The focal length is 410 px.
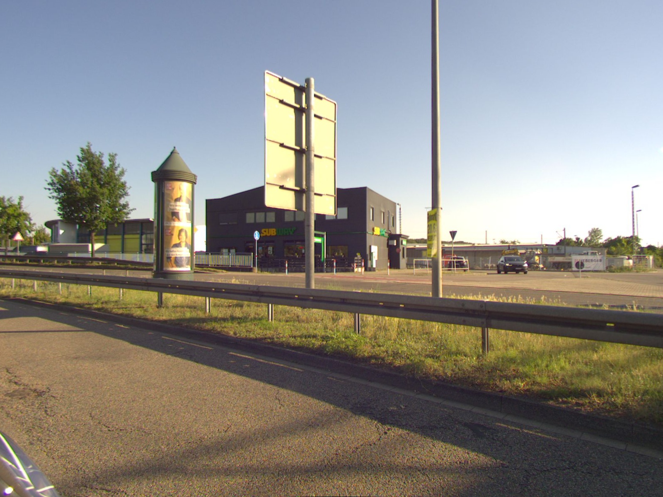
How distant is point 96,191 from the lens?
33.7 meters

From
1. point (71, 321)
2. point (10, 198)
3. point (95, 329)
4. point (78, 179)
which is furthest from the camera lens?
point (10, 198)

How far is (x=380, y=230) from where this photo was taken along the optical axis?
39949mm

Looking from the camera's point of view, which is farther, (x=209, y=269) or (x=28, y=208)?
(x=28, y=208)

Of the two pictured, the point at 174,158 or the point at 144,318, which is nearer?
the point at 144,318

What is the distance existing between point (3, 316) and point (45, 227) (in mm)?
59171

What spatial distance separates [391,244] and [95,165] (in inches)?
1092

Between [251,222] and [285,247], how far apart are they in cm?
556

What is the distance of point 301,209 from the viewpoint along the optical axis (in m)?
10.1

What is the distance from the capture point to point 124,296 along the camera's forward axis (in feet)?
36.1

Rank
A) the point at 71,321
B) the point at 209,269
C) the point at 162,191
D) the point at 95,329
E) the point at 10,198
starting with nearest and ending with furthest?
the point at 95,329
the point at 71,321
the point at 162,191
the point at 209,269
the point at 10,198

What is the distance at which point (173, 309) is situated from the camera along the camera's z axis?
9.86 meters

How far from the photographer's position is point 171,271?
16006 millimetres

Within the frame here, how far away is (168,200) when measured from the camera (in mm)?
16057

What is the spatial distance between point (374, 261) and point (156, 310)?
27893 millimetres

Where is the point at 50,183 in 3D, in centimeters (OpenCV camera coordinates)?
(-2300, -520, 3429)

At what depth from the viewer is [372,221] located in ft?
127

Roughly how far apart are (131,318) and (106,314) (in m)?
1.22

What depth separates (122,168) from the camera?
35.9 metres

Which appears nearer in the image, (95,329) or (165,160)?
(95,329)

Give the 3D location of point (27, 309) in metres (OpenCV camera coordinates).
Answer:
(-8.42, 1.64, 11.65)

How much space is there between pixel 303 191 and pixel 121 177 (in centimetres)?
3168

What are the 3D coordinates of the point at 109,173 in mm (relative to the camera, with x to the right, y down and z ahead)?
(-18675, -6141, 35144)
